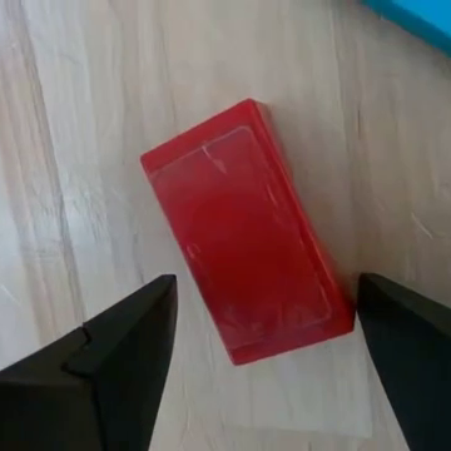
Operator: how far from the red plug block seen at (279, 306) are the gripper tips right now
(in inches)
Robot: 0.5 in.
